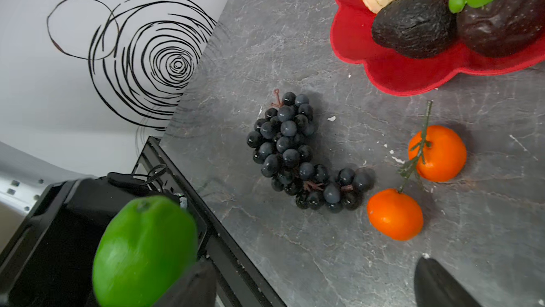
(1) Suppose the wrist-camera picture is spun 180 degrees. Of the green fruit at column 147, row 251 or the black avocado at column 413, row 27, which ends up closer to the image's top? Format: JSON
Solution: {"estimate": "the green fruit"}
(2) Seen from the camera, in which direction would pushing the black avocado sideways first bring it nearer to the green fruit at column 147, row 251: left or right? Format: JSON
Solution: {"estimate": "left"}
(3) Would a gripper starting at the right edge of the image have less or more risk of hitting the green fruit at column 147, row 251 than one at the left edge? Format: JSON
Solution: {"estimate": "less"}
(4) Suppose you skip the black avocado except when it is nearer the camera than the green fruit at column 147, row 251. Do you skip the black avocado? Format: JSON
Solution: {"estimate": "yes"}
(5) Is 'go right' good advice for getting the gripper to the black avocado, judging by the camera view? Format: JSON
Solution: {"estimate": "yes"}
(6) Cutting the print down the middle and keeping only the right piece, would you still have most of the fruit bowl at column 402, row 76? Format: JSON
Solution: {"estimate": "yes"}
